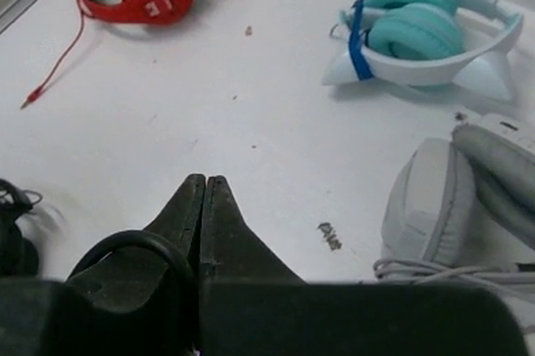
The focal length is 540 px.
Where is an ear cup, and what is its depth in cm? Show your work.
Pixel: (417, 32)
Edge pixels: (369, 32), (461, 32)
Apparent span = 461 - 369 = 92 px
Real span ≈ 8.1 cm
Depth = focal length · real span / apparent span = 540 · 8.1 / 92 = 47.5 cm
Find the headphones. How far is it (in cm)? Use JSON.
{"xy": [531, 182], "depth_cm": 37.0}
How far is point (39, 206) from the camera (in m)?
0.588
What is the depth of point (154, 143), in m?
0.589
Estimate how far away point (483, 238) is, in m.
0.443
